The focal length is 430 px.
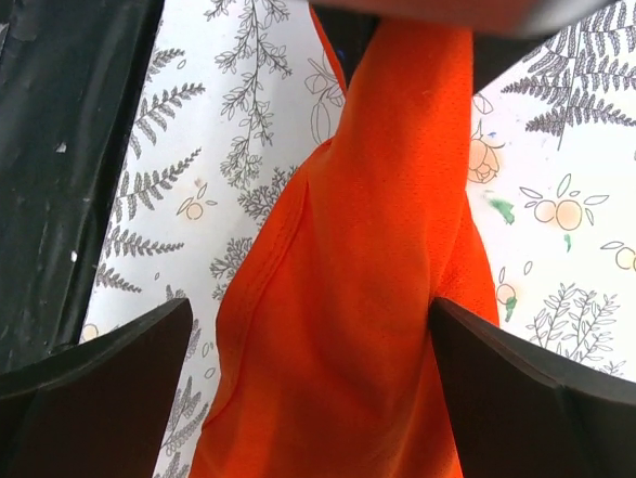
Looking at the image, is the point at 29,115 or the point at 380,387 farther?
the point at 29,115

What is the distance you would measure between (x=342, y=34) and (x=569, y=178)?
12.3 centimetres

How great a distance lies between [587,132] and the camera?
18.2cm

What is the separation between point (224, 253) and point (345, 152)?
0.091m

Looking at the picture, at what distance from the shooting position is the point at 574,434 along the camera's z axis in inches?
2.59

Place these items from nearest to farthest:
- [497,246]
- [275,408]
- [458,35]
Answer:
1. [458,35]
2. [275,408]
3. [497,246]

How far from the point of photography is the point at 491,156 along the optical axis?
18.4cm

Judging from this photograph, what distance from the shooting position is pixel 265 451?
0.136 meters

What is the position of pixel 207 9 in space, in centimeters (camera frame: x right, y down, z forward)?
(-5.1, -10.5, 19.5)

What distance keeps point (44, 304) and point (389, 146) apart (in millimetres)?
175

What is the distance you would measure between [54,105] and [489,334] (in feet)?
0.685

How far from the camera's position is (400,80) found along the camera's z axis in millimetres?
109

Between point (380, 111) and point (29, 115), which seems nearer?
point (380, 111)

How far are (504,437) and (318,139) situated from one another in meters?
0.137

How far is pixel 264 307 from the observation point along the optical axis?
13.8 cm

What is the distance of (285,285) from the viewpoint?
137mm

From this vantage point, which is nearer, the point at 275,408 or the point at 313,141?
the point at 275,408

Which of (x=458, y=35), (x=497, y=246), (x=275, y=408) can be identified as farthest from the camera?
(x=497, y=246)

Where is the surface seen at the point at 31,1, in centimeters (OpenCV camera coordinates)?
(-13.6, -11.3, 20.1)

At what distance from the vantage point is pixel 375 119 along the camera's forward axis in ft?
0.367

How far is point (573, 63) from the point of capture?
0.184 meters

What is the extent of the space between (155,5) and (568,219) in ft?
0.686

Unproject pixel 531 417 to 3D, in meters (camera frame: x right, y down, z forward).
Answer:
(0.040, 0.034, 0.079)
